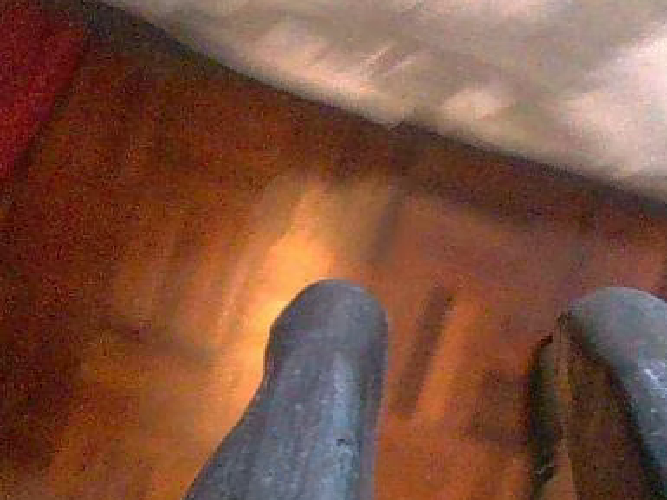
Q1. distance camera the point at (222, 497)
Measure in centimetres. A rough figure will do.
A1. 6

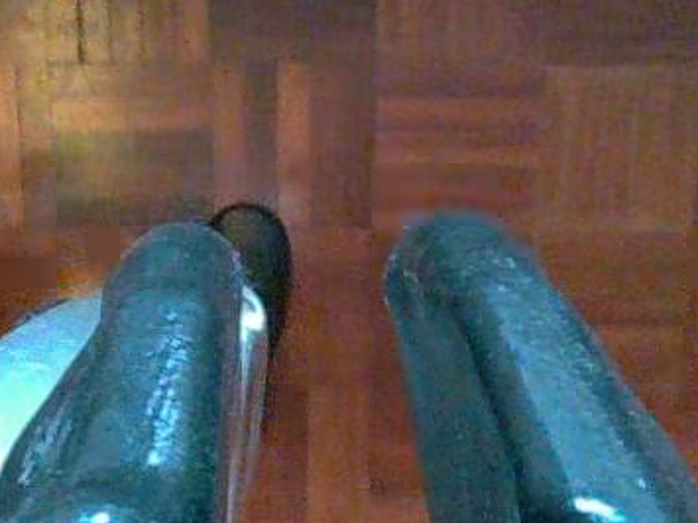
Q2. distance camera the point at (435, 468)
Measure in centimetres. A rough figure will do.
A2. 8

